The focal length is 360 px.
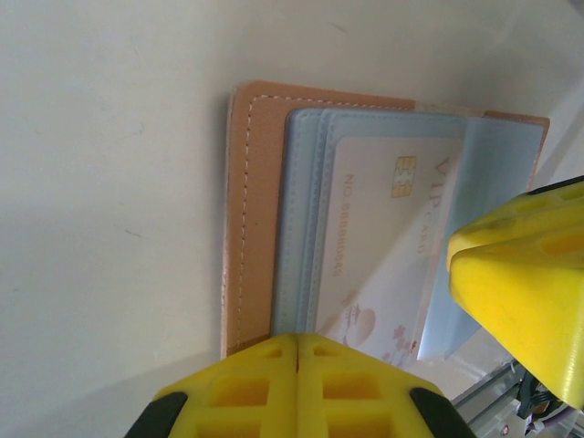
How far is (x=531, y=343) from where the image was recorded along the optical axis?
84 mm

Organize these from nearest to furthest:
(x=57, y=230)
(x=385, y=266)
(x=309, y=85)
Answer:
1. (x=57, y=230)
2. (x=309, y=85)
3. (x=385, y=266)

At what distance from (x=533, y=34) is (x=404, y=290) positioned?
0.380ft

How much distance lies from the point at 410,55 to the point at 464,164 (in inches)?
1.57

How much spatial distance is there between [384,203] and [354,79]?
0.033 m

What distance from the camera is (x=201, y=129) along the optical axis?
7.1 cm

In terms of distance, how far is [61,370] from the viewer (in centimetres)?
6.9

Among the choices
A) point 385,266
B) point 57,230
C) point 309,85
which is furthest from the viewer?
point 385,266

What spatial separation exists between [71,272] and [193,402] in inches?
1.26

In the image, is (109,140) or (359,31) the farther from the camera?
(359,31)

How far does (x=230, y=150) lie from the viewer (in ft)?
0.236

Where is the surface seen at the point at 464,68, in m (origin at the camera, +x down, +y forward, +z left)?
(-0.050, 0.120, -0.058)

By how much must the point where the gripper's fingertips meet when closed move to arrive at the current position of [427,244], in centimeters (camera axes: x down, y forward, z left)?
(-2.7, 2.3, -4.2)

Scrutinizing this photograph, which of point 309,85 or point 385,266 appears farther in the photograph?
point 385,266

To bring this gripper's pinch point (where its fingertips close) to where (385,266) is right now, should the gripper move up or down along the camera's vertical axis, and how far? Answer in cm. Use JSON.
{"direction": "up", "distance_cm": 2.1}

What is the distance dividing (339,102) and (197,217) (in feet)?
0.142

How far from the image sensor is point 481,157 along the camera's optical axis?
0.125m

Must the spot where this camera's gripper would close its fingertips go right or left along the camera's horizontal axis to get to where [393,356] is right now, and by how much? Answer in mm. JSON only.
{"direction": "right", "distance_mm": 34}

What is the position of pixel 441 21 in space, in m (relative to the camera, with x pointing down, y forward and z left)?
(-0.059, 0.106, -0.044)

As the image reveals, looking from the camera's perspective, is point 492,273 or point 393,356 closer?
point 492,273

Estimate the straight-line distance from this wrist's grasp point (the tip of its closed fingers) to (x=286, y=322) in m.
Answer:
0.010

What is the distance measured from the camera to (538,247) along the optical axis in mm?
90

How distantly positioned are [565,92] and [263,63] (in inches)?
6.98

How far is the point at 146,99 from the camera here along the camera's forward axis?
64 millimetres

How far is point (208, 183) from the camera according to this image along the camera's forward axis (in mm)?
76

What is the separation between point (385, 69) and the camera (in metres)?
0.098

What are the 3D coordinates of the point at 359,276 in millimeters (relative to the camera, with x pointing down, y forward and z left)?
(16, 100, -18)
